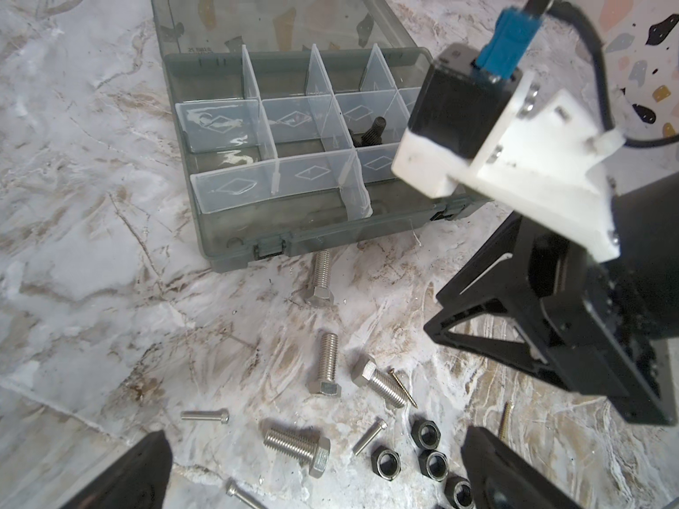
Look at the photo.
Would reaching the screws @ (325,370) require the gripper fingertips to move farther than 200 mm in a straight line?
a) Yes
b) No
b

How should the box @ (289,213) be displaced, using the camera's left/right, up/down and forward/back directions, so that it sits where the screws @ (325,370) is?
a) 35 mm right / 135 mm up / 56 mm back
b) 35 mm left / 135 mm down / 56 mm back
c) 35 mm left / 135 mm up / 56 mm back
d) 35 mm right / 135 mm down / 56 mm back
d

